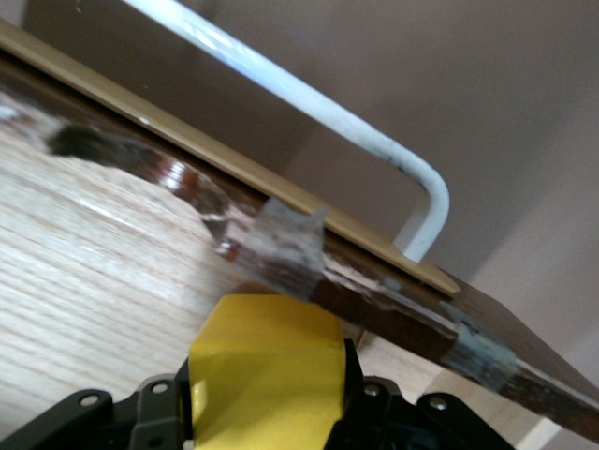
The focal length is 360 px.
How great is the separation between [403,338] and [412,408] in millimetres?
32

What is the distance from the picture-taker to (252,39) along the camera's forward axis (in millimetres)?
226

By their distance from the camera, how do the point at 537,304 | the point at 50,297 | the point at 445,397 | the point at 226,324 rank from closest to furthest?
the point at 445,397, the point at 226,324, the point at 50,297, the point at 537,304

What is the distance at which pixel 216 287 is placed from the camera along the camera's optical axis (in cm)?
16.1

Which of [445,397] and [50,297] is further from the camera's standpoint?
[50,297]

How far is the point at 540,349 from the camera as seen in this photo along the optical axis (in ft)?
0.417

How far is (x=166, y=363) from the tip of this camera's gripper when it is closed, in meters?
0.057

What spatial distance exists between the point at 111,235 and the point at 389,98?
187 mm

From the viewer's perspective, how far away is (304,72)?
0.767 feet

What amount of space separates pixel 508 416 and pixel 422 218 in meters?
0.175

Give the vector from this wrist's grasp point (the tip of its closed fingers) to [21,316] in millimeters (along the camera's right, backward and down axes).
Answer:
(-118, -1, -18)

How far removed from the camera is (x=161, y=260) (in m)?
0.154

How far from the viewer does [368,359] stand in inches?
6.50

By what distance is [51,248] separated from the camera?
0.499 ft

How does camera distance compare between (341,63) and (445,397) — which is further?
(341,63)

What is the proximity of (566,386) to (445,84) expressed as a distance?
196 mm

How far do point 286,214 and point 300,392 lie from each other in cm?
6.2

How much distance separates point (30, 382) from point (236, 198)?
0.562 ft

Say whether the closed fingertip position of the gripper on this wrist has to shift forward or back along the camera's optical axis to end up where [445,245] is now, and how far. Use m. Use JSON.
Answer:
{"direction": "forward", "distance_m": 0.117}

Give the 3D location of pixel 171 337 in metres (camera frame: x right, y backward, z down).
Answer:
(-0.062, -0.171, 0.052)

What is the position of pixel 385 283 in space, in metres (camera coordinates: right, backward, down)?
(0.022, -0.097, 0.015)

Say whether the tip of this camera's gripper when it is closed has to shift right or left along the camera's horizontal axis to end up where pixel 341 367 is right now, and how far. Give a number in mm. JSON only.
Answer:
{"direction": "right", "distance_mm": 24}

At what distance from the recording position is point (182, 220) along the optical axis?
0.473 ft

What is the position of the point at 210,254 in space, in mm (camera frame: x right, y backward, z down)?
(-39, -154, 12)

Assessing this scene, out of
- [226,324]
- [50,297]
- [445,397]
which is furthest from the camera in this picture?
[50,297]

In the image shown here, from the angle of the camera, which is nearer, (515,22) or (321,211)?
(321,211)

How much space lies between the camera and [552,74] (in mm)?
235
